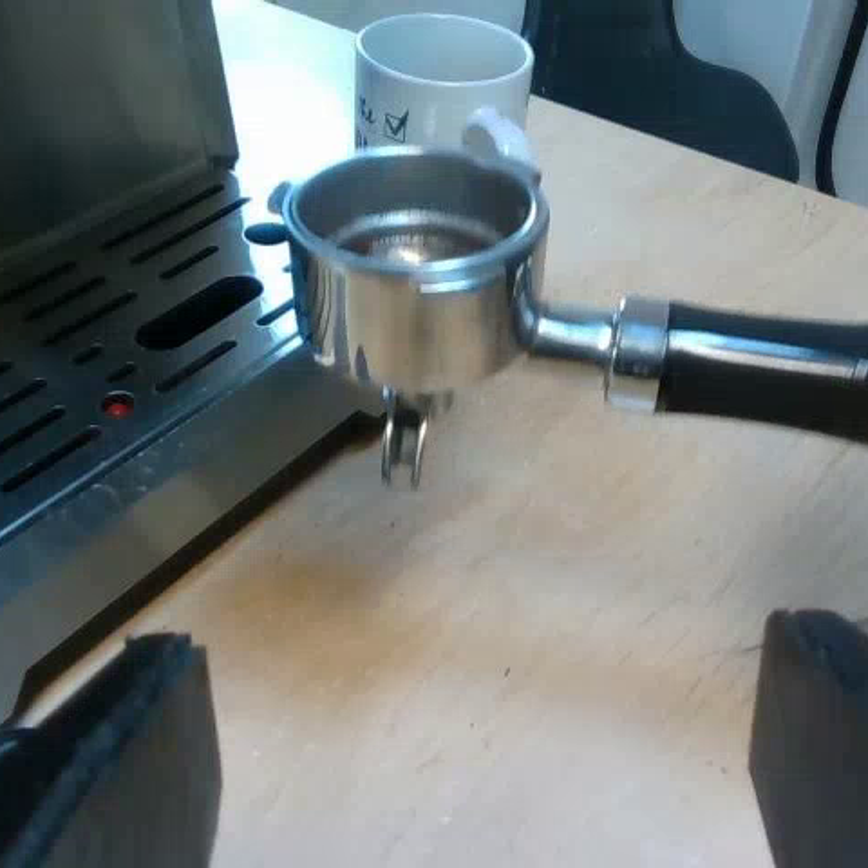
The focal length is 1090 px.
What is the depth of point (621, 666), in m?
0.36
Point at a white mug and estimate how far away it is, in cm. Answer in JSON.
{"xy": [467, 107], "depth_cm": 47.6}
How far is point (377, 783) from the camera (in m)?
0.32
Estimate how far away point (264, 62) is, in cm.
69.9
